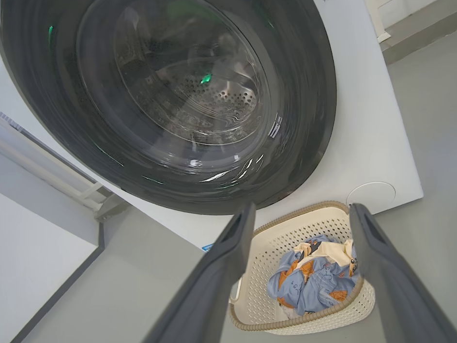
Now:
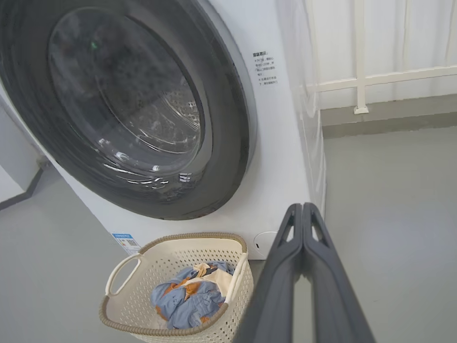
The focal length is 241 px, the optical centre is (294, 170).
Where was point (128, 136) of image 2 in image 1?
[185, 144]
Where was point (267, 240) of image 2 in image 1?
[363, 195]
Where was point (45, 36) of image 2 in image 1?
[66, 62]
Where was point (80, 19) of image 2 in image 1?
[95, 26]
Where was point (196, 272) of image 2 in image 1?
[301, 253]
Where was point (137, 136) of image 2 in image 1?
[192, 140]
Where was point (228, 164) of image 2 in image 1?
[308, 123]
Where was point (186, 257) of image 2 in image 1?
[281, 244]
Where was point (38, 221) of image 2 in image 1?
[122, 266]
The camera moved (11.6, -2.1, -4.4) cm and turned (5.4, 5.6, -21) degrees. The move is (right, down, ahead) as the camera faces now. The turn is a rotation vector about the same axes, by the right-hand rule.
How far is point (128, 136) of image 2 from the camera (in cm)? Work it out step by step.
In image 1: (185, 144)
Lens distortion: small
Without the rotation = (185, 144) rotated by (-5.4, -5.6, 21) degrees = (171, 123)
Parallax in x = 171 - 128 = 43 px
Pixels from centre = 171 - 294 = -123 px
Depth = (focal length × move right - pixels from centre × move ahead) / parallax = (241 × 11.6 - (-123) × (-4.4)) / 43 = (2795.6 - 541.2) / 43 = 2254.4 / 43 = 52.4 cm
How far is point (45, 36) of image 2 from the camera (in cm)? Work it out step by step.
In image 1: (66, 62)
Lens distortion: too large to triangulate
Depth by eye ≈ 35.9 cm
